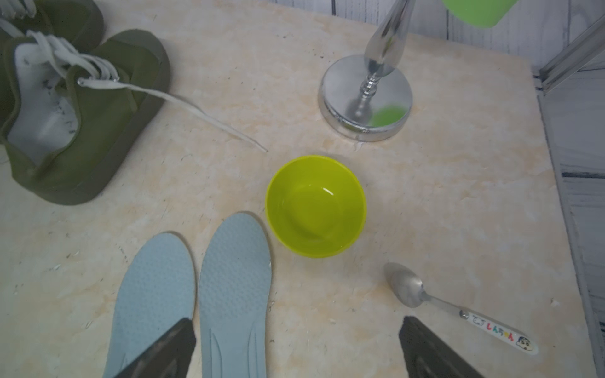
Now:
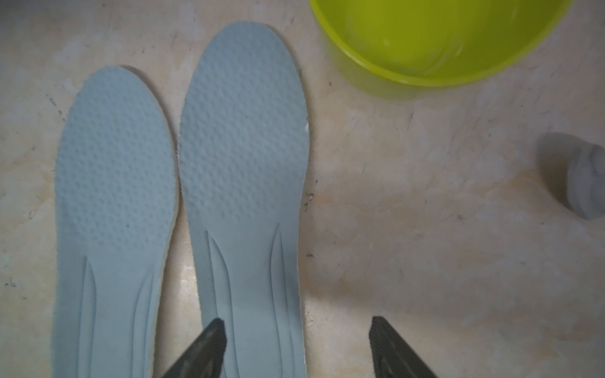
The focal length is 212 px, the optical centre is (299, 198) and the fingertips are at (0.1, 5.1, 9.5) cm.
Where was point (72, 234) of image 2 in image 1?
[119, 337]
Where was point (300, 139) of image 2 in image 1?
[266, 270]
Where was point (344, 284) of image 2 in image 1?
[293, 359]
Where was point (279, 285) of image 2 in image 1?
[253, 363]
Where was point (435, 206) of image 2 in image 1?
[340, 304]
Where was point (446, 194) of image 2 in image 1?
[344, 297]
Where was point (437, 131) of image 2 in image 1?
[336, 263]
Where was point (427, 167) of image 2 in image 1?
[334, 282]
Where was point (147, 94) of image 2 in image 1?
[183, 247]
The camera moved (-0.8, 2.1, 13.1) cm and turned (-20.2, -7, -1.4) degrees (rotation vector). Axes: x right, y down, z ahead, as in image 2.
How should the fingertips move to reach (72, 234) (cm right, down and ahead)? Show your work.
Match in image 1: (119, 337)
Lens distortion: small
Without the rotation = (119, 337) rotated by (20.2, 7, 1.4) degrees = (177, 237)
Parallax in x = 177 - 72 = 105 px
Pixels from centre = 177 - 299 = -122 px
Depth = (focal length * move right - pixels from centre * move ahead) / parallax = (212 * (-0.8) - (-122) * 13.1) / 105 = (-169.6 - (-1598.2)) / 105 = 1428.6 / 105 = 13.6 cm
Right of the camera ≈ -14.6 cm
Down from the camera ≈ 2.1 cm
From the fingertips = (right, down, depth) - fingertips = (-14.6, 2.1, 13.6) - (0.1, 5.1, 9.5) = (-14.7, -3.0, 4.1) cm
Would closing now pinch that exact spot? no
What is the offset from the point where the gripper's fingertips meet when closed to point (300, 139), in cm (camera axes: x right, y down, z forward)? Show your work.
Match in image 1: (266, 270)
Lens distortion: small, but non-square pixels can throw off triangulation
Depth ≈ 13.1 cm
Right of the camera ≈ 0.1 cm
Down from the camera ≈ -3.4 cm
From the fingertips = (right, down, depth) - fingertips = (0.1, -3.4, 13.1) - (0.1, 5.1, 9.5) = (0.0, -8.5, 3.6) cm
Would closing now pinch that exact spot? no
